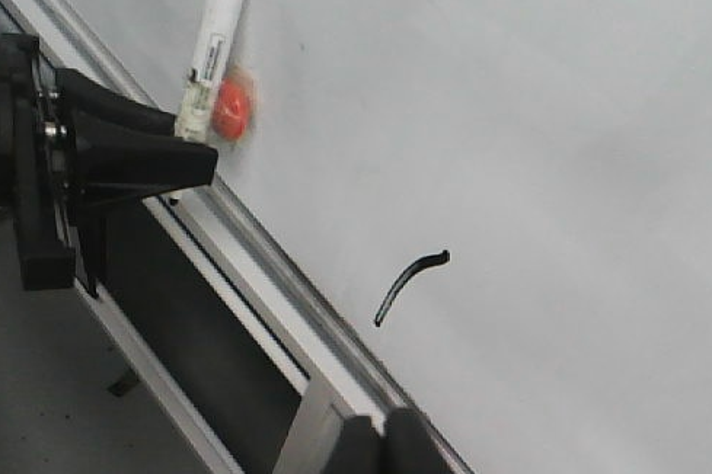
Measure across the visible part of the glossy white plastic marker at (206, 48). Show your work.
Real size ~ 1.5 cm
Edges: (195, 46), (229, 54)
Size in pixels = sqrt((229 - 195)**2 + (54 - 46)**2) = 35 px
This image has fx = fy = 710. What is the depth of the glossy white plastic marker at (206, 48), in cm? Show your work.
Depth = focal length * real size / size in pixels = 710 * 1.5 / 35 = 30.4 cm
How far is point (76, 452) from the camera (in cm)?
112.2
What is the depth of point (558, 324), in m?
0.257
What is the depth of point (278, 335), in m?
0.438
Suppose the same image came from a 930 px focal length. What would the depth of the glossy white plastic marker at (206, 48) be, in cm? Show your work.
Depth = focal length * real size / size in pixels = 930 * 1.5 / 35 = 39.9 cm
